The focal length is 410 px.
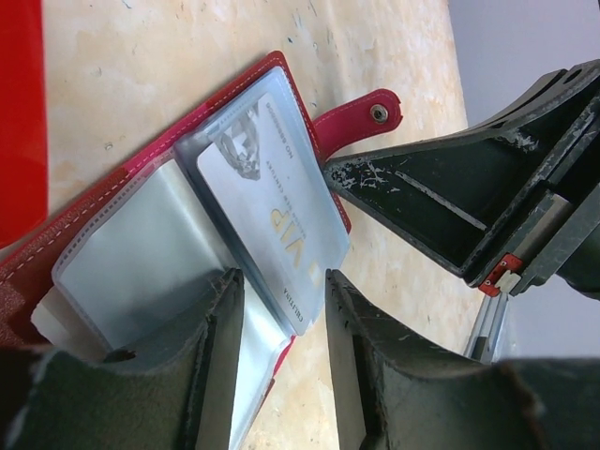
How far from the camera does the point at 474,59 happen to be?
57.5cm

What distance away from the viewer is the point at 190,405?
6.8cm

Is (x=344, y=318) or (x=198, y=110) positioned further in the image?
(x=198, y=110)

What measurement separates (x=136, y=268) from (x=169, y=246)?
1.3 centimetres

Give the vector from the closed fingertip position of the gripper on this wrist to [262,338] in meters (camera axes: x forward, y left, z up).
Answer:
(0.007, 0.008, -0.025)

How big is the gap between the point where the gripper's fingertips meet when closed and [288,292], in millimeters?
14

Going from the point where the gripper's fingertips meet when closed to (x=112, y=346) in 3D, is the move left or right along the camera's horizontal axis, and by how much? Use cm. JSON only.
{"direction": "left", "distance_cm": 4.5}

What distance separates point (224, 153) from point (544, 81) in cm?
15.7

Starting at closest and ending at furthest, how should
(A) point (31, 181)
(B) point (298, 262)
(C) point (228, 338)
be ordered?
(A) point (31, 181)
(C) point (228, 338)
(B) point (298, 262)

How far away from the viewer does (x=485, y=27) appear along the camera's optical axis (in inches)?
21.95

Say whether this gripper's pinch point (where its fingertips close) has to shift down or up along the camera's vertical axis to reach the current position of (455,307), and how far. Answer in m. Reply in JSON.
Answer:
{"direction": "down", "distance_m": 0.064}

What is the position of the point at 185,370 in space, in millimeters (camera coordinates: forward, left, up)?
(66, 19, -24)

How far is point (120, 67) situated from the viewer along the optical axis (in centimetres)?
12.2

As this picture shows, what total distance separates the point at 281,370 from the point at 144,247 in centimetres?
8.9

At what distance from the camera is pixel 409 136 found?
0.34 metres

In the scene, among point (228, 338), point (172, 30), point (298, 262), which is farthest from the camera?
point (298, 262)

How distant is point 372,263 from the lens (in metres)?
0.26

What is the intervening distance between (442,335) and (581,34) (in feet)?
1.39

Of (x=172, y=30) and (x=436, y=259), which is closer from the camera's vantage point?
(x=172, y=30)

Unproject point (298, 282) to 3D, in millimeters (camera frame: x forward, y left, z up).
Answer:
(168, 1, -24)

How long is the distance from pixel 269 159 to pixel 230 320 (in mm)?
69

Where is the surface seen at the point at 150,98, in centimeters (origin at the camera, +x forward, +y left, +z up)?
(13.1, 4.9, 4.1)

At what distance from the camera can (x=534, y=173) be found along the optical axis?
16.8 cm

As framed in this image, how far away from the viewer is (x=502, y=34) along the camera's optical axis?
1.806 ft

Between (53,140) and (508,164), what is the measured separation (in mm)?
174

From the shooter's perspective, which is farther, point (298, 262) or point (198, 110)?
point (298, 262)

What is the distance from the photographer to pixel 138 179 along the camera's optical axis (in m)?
0.12
